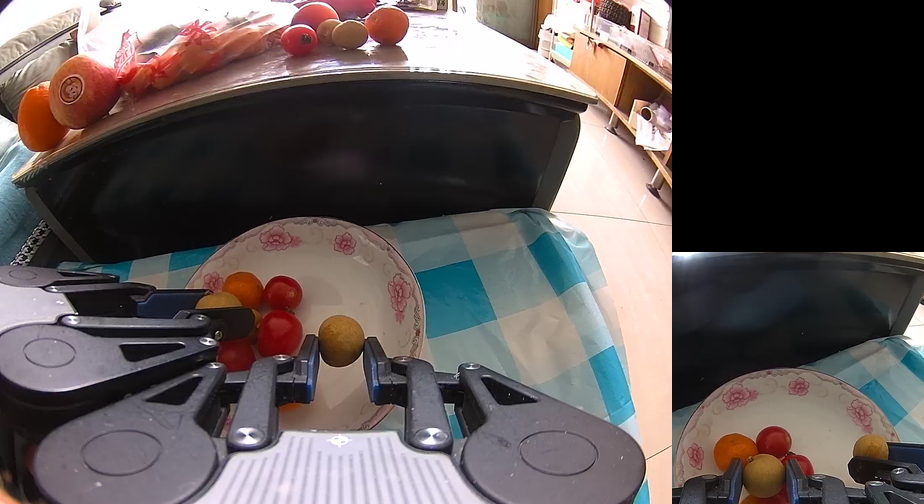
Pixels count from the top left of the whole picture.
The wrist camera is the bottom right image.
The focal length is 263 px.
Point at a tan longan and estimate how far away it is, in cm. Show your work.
Position in the image: (763, 475)
Edges: (764, 453), (764, 498)
Size in the image = 498 - 453 = 45 px
Physical size ~ 2.5 cm
Depth = focal length * physical size / size in the image = 263 * 2.5 / 45 = 14.6 cm
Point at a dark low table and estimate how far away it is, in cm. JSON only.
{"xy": [731, 307], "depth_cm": 18.5}
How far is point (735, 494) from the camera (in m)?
0.11
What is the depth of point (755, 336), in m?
0.22
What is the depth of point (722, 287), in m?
0.17
